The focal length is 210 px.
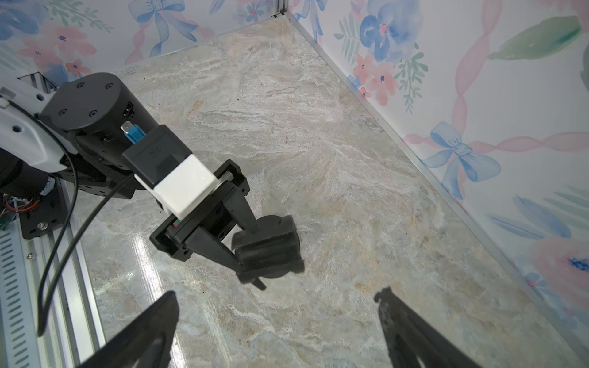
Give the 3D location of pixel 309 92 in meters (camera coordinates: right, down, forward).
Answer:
(0.078, -0.242, 0.580)

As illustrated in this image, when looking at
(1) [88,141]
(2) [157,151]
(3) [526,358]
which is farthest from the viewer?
(3) [526,358]

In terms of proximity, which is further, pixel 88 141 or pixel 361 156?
pixel 361 156

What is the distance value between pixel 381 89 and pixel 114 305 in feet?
2.396

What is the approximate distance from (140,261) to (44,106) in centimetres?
29.0

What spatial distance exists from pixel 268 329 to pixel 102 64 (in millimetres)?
769

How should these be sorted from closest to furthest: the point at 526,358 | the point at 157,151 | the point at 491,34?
the point at 157,151
the point at 491,34
the point at 526,358

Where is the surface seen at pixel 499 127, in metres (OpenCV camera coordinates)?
(0.395, -0.097, 0.373)

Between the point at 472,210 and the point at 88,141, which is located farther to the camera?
the point at 472,210

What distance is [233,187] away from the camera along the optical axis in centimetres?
20.0

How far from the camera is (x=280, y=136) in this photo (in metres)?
0.519

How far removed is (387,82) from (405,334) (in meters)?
0.580

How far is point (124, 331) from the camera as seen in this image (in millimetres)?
65

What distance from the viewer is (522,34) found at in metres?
0.306

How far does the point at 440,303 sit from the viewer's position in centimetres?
40.8

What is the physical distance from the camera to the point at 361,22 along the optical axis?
512mm

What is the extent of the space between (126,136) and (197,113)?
0.397m

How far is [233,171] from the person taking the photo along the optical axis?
0.217 metres

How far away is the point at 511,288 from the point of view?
0.432 metres

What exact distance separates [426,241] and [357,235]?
6.12 inches

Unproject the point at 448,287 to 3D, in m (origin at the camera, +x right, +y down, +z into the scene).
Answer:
(0.343, 0.197, 0.421)

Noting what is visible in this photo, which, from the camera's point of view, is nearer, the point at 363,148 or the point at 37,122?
the point at 37,122

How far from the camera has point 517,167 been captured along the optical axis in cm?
37.6
